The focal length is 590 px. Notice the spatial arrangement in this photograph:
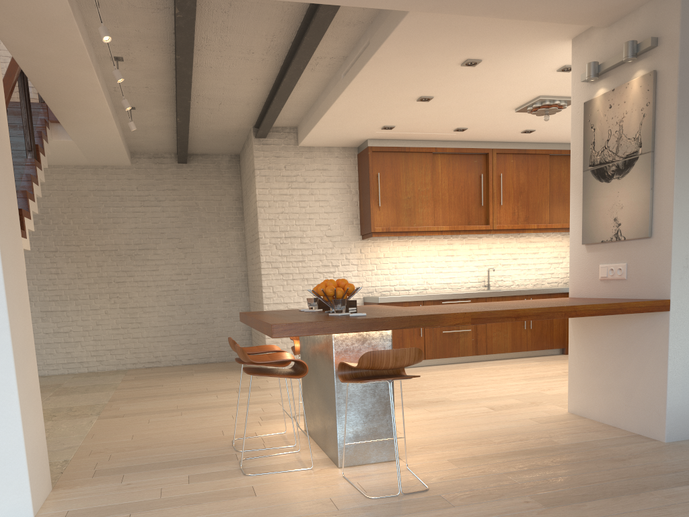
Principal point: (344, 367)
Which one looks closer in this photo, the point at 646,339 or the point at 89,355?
the point at 646,339

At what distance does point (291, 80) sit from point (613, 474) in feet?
13.7

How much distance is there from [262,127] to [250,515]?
5165mm

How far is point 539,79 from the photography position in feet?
17.1

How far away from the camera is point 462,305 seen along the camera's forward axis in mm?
4011

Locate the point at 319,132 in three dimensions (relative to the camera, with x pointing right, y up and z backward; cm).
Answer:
(-29, 268, -669)

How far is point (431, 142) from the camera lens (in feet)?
24.0

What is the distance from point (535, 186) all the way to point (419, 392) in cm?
375

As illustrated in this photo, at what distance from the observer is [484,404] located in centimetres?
516

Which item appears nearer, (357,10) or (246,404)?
(357,10)

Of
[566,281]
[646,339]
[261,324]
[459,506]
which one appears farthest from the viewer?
[566,281]

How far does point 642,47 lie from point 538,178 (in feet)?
13.9

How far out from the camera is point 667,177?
359 cm

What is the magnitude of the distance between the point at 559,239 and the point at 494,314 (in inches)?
228

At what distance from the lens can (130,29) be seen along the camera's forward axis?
14.3 feet

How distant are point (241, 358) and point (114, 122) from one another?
159 inches

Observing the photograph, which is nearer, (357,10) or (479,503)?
(479,503)

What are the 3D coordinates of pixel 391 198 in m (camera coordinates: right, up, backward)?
(0.59, 2.10, -7.26)

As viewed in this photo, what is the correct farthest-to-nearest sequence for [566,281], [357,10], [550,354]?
[566,281] → [550,354] → [357,10]

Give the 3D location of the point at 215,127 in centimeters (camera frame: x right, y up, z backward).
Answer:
(-156, 292, -712)

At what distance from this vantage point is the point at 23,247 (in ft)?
16.5

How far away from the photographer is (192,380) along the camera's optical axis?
23.7 ft

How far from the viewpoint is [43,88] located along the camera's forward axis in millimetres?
5005
